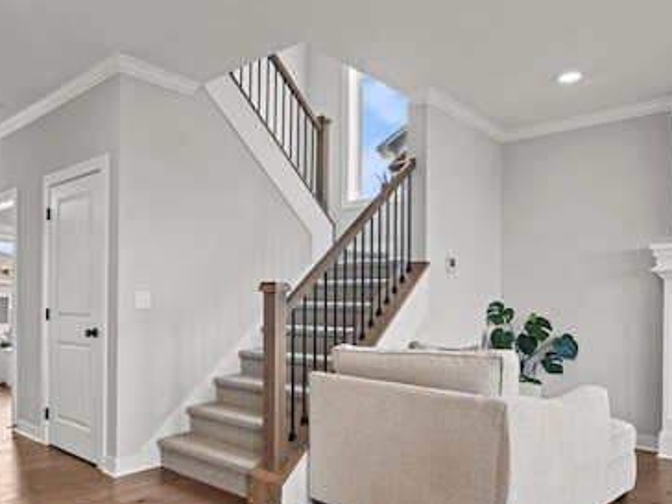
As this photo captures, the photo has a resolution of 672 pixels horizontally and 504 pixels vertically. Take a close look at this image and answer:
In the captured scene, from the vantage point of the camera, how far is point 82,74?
3.79 meters

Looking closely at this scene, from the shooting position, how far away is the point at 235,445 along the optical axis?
135 inches

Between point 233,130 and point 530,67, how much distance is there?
6.86 feet

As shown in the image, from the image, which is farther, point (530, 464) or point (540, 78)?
point (540, 78)

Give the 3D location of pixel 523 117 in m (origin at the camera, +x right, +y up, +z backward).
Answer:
(1.50, 1.08, -5.02)

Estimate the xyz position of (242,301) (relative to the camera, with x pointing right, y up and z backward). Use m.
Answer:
(-0.73, -0.39, -4.36)

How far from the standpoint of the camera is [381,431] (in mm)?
2572

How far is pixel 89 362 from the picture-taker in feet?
12.1

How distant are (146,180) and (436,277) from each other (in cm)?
225

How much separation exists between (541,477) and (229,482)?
167 centimetres

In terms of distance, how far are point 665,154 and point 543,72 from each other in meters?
1.30

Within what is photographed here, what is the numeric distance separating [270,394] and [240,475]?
56cm

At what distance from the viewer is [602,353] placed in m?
4.81

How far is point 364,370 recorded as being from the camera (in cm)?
279

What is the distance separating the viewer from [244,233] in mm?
4401

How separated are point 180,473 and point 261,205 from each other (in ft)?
7.01

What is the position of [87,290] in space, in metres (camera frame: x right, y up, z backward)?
(-1.73, -0.27, -3.77)

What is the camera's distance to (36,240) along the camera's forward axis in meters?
4.36

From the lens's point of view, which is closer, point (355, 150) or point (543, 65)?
point (543, 65)

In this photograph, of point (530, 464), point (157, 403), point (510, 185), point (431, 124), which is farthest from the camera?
point (510, 185)

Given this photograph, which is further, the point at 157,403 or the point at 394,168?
the point at 394,168

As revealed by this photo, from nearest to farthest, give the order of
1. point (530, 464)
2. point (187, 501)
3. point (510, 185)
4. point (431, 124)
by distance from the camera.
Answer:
point (530, 464) < point (187, 501) < point (431, 124) < point (510, 185)

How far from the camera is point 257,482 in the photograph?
2.85m
